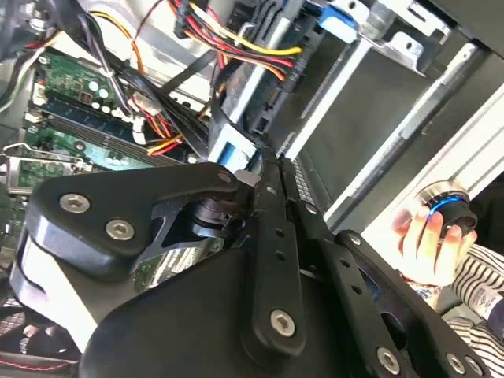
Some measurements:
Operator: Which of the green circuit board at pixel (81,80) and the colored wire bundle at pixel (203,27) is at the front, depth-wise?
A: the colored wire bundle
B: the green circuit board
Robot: A: the colored wire bundle
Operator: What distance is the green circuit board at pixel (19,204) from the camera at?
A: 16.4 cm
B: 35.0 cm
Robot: B: 35.0 cm
